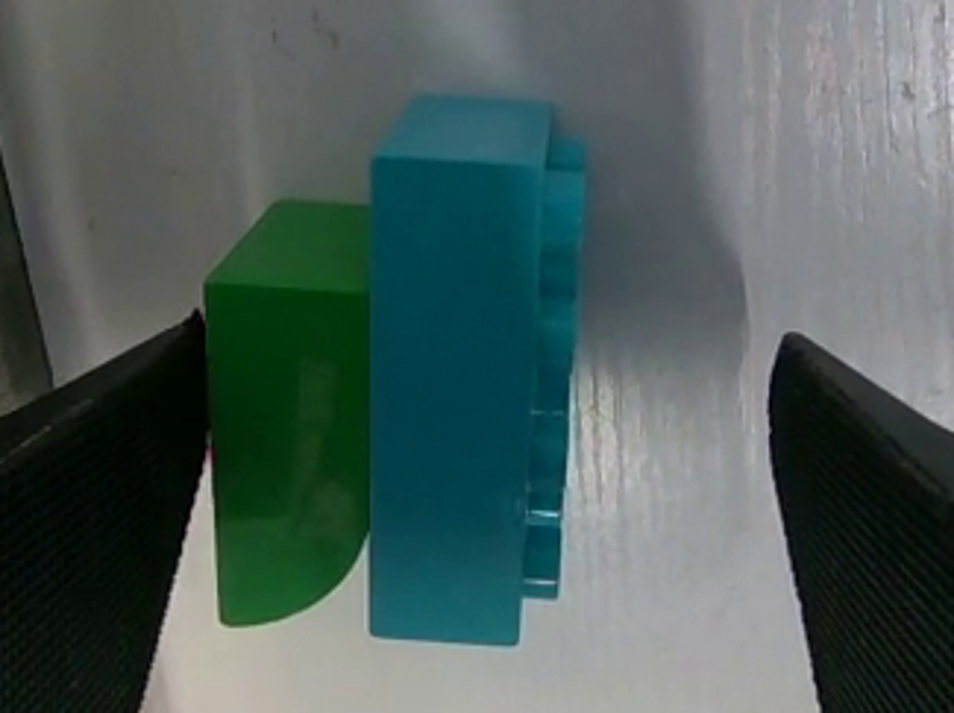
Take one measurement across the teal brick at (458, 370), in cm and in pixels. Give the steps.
Real size ≈ 2.4 cm
Opposite edges: (370, 366), (566, 376)
Apparent size = √((566 − 370)² + (376 − 366)²) = 196 px
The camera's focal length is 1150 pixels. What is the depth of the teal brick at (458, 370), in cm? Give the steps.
Depth = focal length × real size / apparent size = 1150 × 2.4 / 196 = 14.1 cm
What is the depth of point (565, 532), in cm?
17.5
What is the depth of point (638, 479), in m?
0.171
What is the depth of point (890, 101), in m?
0.151
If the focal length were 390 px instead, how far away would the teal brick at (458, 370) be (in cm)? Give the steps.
Depth = focal length × real size / apparent size = 390 × 2.4 / 196 = 4.8 cm
